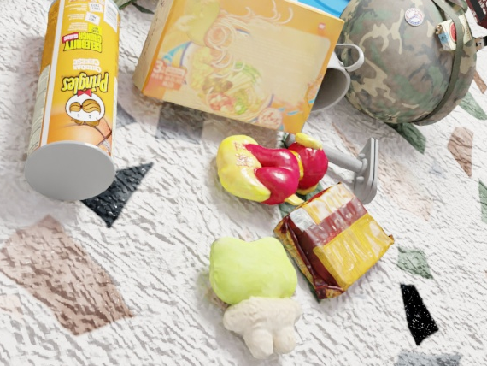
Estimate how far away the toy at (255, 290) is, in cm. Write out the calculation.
Endpoints: (263, 237), (263, 359)
Physical span ≈ 11.1 cm
Span in the image = 359 - 237 = 122 px
Focal length ≈ 780 px
Depth = focal length * physical span / span in the image = 780 * 11.1 / 122 = 71.0 cm
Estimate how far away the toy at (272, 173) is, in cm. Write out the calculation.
Endpoints: (216, 169), (328, 165)
Physical span ≈ 12.0 cm
Span in the image = sqrt((328 - 216)^2 + (169 - 165)^2) = 112 px
Depth = focal length * physical span / span in the image = 780 * 12.0 / 112 = 83.6 cm
